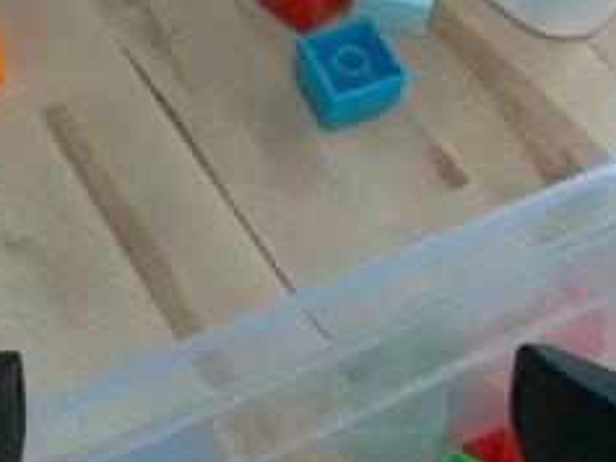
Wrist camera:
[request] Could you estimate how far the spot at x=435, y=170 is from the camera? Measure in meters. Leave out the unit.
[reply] 0.342
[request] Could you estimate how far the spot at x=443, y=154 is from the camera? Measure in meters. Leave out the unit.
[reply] 0.346
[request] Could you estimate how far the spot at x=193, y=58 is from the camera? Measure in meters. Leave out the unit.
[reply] 0.351
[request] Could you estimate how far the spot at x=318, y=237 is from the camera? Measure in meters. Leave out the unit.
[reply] 0.320
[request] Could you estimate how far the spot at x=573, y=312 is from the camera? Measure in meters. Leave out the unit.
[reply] 0.320
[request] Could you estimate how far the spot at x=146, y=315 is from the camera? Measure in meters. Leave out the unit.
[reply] 0.296
